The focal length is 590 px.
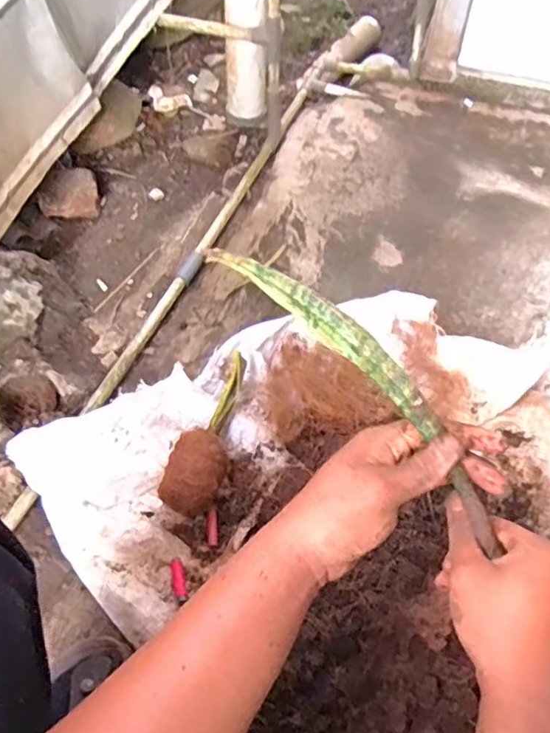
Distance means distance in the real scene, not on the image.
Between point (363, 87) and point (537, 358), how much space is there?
847 millimetres

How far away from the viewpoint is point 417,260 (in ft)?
3.602

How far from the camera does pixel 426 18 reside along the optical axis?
133.8 cm

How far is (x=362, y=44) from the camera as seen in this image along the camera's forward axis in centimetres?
158.2

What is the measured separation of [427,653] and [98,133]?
107.5 cm

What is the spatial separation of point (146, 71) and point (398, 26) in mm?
807

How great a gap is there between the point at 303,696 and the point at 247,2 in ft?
3.811

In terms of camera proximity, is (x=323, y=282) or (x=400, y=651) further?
(x=323, y=282)

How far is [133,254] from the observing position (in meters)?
1.100

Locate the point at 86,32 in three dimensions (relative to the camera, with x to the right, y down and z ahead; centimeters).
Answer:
(-33.0, -58.1, 104.0)

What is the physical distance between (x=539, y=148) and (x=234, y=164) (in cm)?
67.2

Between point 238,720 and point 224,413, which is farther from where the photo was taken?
point 224,413

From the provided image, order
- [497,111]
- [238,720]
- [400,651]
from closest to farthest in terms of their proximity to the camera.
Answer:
[238,720] < [400,651] < [497,111]

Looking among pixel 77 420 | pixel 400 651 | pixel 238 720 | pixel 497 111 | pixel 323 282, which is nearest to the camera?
pixel 238 720

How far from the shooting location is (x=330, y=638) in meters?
0.687

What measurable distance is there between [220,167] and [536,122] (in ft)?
2.432

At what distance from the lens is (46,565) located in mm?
769

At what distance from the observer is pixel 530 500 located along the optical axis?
2.702ft

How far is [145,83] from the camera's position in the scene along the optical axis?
54.95 inches

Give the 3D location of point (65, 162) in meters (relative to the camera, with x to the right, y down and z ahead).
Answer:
(-0.413, -0.401, 1.166)

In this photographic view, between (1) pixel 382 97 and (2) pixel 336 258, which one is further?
(1) pixel 382 97

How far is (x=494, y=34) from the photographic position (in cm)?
132.3

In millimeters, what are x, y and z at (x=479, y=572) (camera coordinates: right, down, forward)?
(133, 134, 379)
